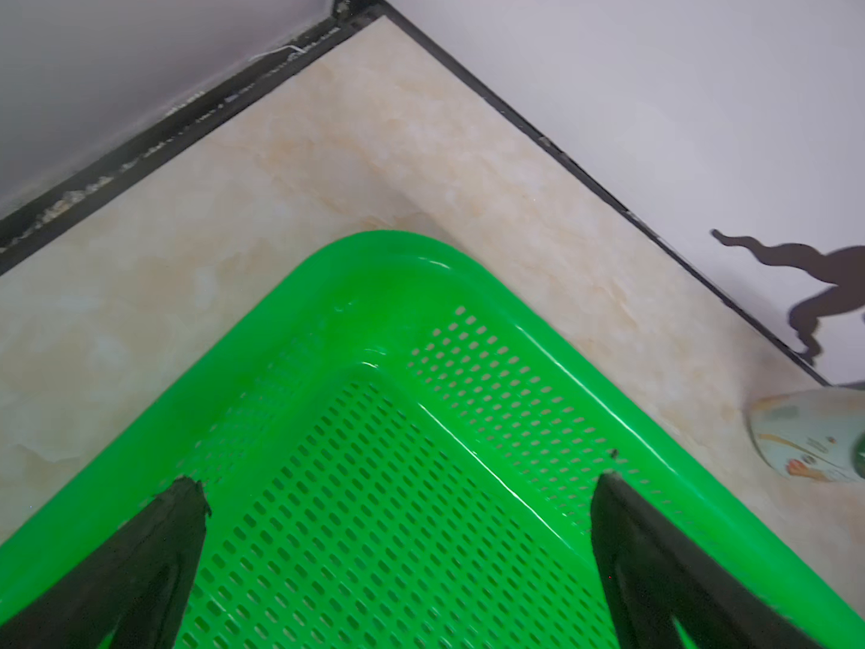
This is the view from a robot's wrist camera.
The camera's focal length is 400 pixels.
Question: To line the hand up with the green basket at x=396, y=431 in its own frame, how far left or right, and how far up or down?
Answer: Right by 0.004 m, then down by 0.106 m.

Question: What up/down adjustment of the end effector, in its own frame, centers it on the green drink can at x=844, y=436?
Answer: Down by 0.147 m.

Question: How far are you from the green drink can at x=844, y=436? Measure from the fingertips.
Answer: Approx. 0.395 m.

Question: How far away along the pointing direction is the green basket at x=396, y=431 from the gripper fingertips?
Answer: Approx. 0.120 m.

